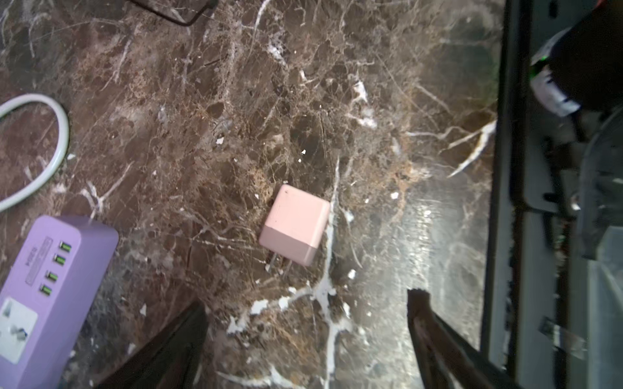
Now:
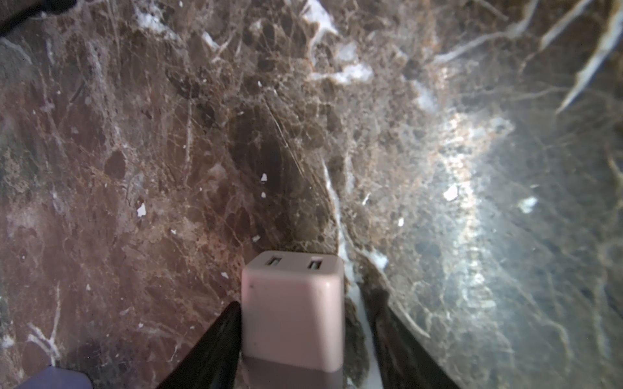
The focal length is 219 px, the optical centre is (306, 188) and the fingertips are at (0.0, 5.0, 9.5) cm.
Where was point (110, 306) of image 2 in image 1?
[165, 190]
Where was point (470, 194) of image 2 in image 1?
[403, 199]
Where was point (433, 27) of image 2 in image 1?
[409, 119]
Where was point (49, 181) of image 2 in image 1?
[163, 99]
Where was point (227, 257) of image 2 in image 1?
[263, 186]
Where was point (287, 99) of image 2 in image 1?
[331, 119]
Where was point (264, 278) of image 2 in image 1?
[294, 190]
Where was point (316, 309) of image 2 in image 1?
[316, 214]
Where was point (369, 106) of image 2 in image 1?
[370, 140]
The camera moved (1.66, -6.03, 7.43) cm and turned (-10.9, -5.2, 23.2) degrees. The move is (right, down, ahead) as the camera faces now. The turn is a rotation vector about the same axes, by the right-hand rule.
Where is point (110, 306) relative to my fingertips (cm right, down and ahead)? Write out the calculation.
In image 1: (165, 190)
Lens distortion: small
With the camera's turn undone = (165, 190) rotated by (10.9, 5.2, -23.2) degrees = (195, 199)
Parallax in y = 199 − 306 = -107 px
Pixels from centre = 199 − 188 = 11 px
Depth = (focal length × move down − pixels from centre × move ahead) ÷ parallax = (219 × (-6.03) − 11 × 7.43) ÷ (-107) = (-1320.57 − 81.73) ÷ (-107) = -1402.3 ÷ (-107) = 13.1 cm
Right of the camera ≈ -11.7 cm
Down from the camera ≈ 6.6 cm
From the fingertips = (right, down, depth) − fingertips = (-11.7, 6.6, 13.1) − (0.0, 5.0, 9.5) = (-11.7, 1.6, 3.6) cm
Between the fingers? no
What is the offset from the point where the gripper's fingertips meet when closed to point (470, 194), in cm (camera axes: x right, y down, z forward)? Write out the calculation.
In image 1: (403, 199)
Lens distortion: small
With the camera's turn undone = (403, 199) rotated by (10.9, 5.2, -23.2) degrees = (418, 111)
Parallax in y = 111 − 194 = -83 px
Pixels from centre = 111 − 188 = -77 px
Depth = (focal length × move down − pixels from centre × move ahead) ÷ parallax = (219 × (-6.03) − (-77) × 7.43) ÷ (-83) = (-1320.57 − (-572.11)) ÷ (-83) = -748.46 ÷ (-83) = 9.0 cm
Right of the camera = (x − centre x) × depth ÷ focal length = (470 − 306) × 9.0 ÷ 219 = 6.7 cm
Down from the camera = (y − centre y) × depth ÷ focal length = (194 − 188) × 9.0 ÷ 219 = 0.2 cm
From the fingertips = (right, down, depth) − fingertips = (6.7, 0.2, 9.0) − (0.0, 5.0, 9.5) = (6.7, -4.8, -0.5) cm
Between the fingers? no
